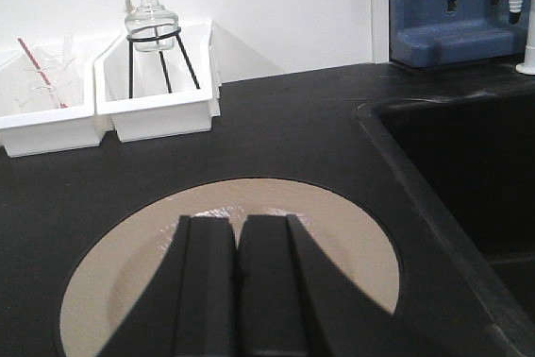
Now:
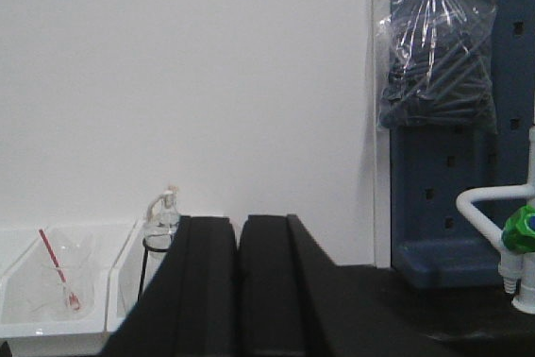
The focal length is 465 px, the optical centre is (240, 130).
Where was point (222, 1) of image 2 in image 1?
out of view
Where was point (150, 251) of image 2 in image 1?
[135, 42]
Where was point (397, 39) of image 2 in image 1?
out of view
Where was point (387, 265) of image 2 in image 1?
[386, 60]
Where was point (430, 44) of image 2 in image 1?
out of view
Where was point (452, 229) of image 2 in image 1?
[454, 11]
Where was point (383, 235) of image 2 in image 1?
[381, 27]
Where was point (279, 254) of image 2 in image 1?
on the gripper
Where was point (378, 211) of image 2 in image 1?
[376, 0]
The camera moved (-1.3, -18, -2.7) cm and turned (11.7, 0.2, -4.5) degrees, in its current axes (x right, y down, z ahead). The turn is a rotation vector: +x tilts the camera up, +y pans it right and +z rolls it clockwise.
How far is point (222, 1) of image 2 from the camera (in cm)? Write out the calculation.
Match in image 1: out of view, so can't triangulate
Depth by eye ≈ 77.6 cm
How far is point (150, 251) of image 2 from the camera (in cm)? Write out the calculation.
Match in image 1: (135, 42)
Lens distortion: small
With the camera's turn undone = (135, 42) rotated by (-11.7, -0.2, 4.5) degrees = (139, 130)
Shift in y = 130 − 251 = -121 px
Pixels from centre = 130 − 130 = 0 px
Depth = (focal length × move down − pixels from centre × move ahead) / shift = (465 × (-18) − 0 × (-2.7)) / (-121) = (-8370 − 0) / (-121) = -8370 / (-121) = 69.2 cm
